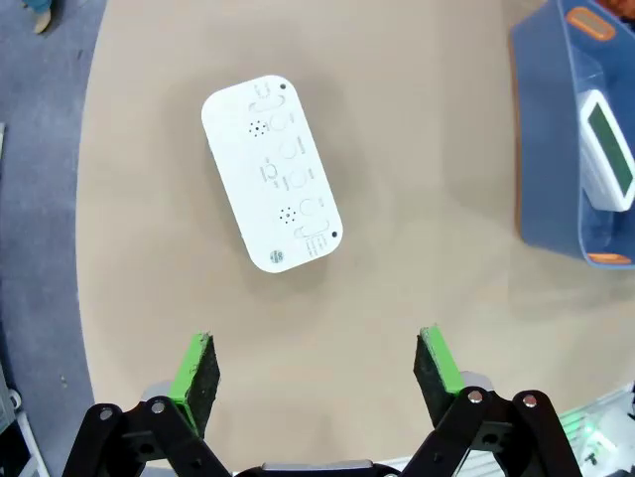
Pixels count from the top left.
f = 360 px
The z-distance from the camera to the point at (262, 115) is 23.7 cm.
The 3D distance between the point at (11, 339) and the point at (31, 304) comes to 20.5 cm.
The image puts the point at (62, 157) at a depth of 100.2 cm.
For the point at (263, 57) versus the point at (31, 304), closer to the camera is the point at (263, 57).
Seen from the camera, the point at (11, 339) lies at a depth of 100.6 cm.
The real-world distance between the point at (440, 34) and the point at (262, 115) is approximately 21.1 cm.
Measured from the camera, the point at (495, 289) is 34.0 cm away.
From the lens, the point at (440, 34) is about 30.3 cm away.
